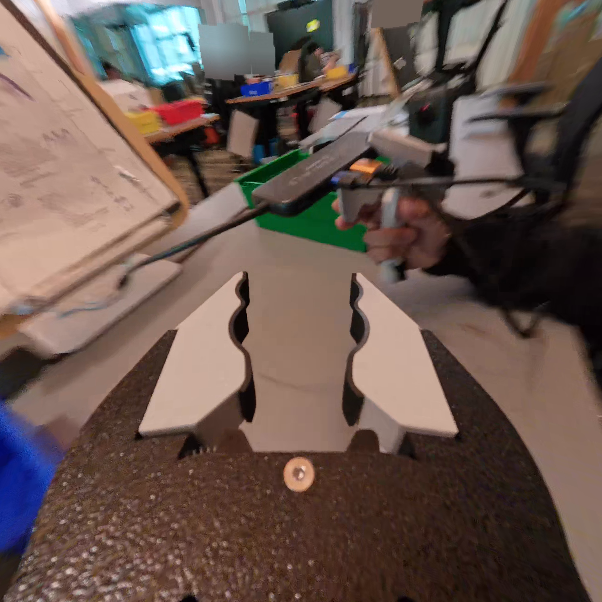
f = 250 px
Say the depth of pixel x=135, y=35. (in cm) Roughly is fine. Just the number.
473
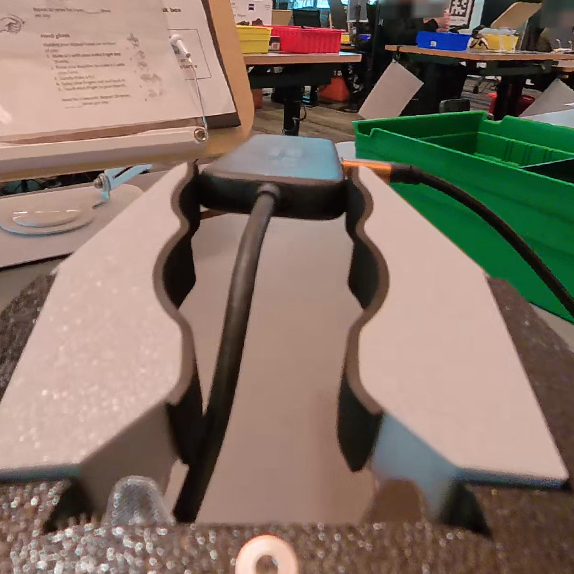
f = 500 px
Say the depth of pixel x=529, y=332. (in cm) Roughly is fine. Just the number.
9
